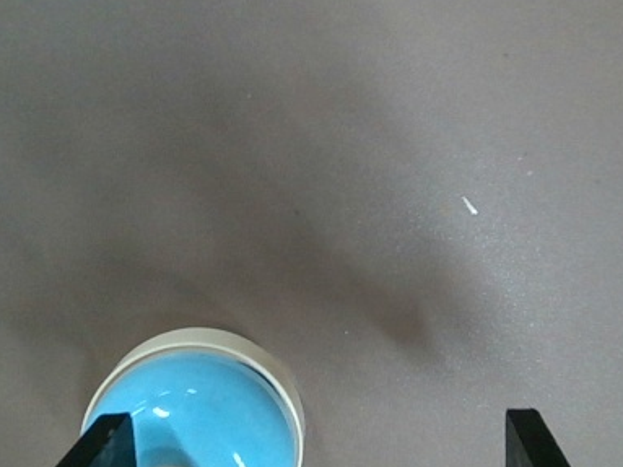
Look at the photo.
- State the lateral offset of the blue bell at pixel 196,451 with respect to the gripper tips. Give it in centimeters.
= 2.9 to the left
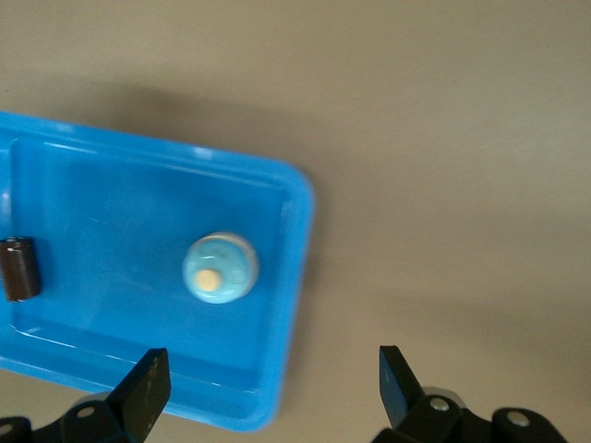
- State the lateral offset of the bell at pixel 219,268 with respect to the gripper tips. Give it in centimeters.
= 5.4 to the left
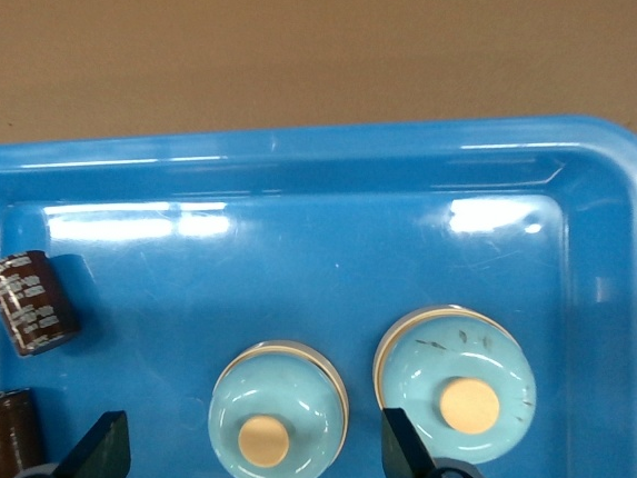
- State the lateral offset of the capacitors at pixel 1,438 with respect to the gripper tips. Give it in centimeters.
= 12.7 to the left
